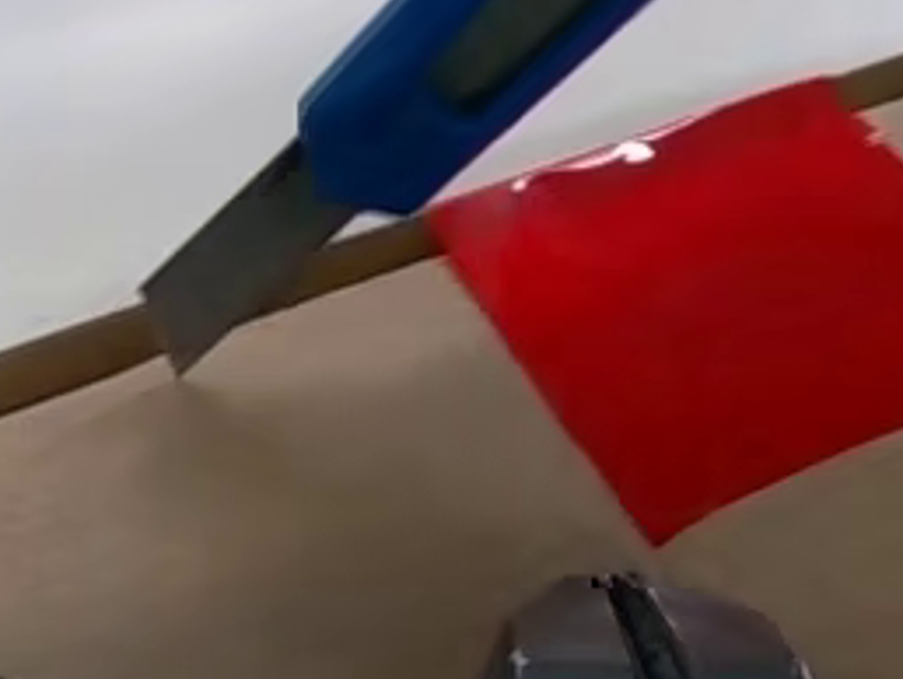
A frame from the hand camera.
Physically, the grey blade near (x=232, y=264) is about 2.2 cm in length.
